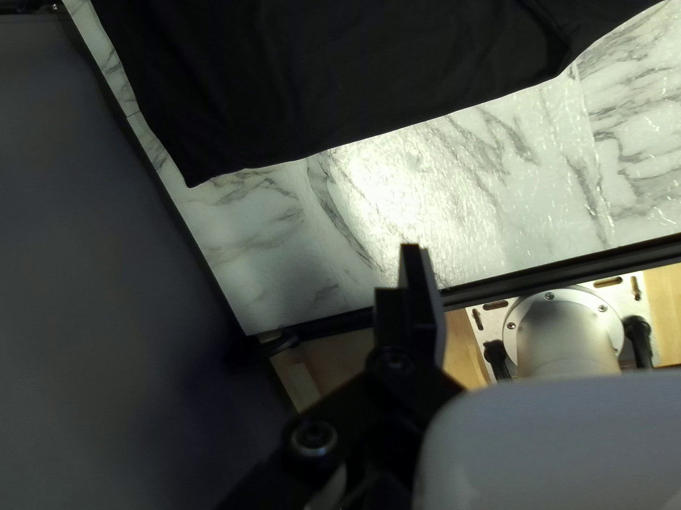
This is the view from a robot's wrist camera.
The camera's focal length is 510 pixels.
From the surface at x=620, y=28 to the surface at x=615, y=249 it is 20.8 cm.
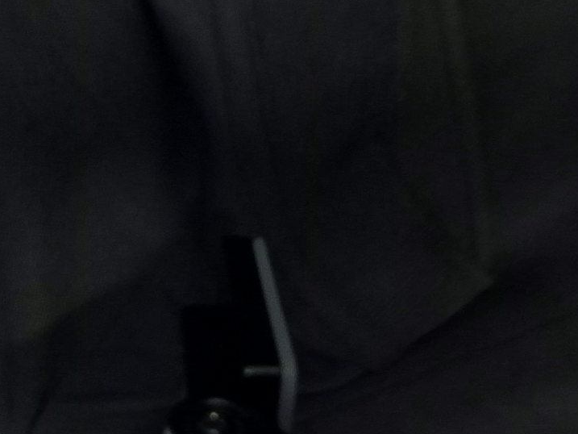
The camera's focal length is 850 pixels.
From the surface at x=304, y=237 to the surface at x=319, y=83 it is 4.0 cm.
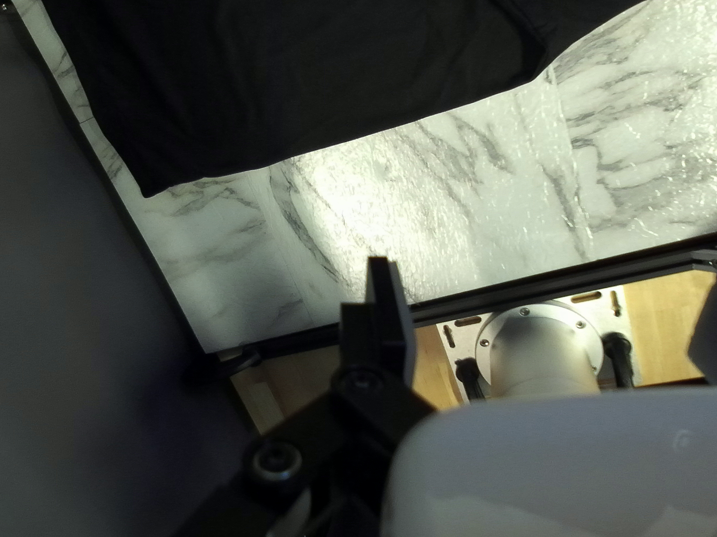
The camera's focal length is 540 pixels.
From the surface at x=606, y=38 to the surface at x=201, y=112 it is 36.9 cm.
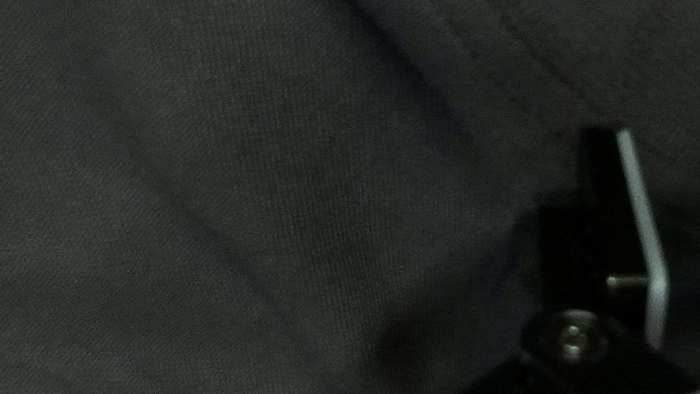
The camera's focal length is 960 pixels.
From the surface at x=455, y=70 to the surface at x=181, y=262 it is 5.9 cm.
